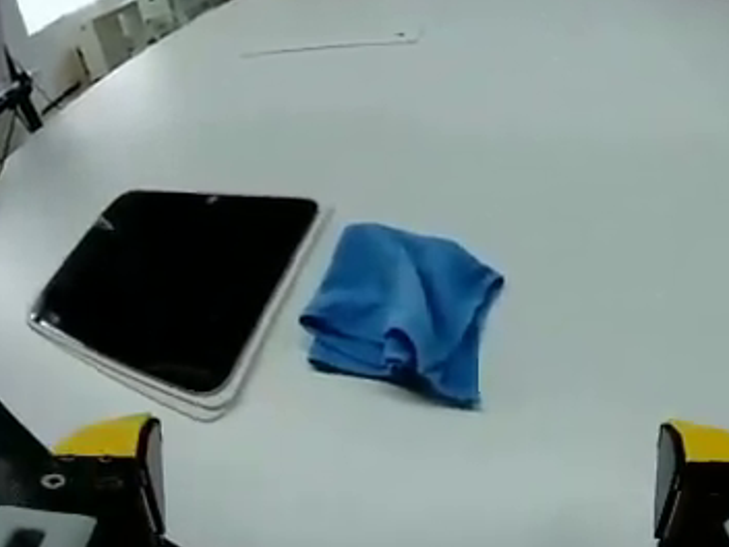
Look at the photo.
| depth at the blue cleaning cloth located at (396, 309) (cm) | 20.2 |
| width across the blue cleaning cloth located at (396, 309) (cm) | 8.4 |
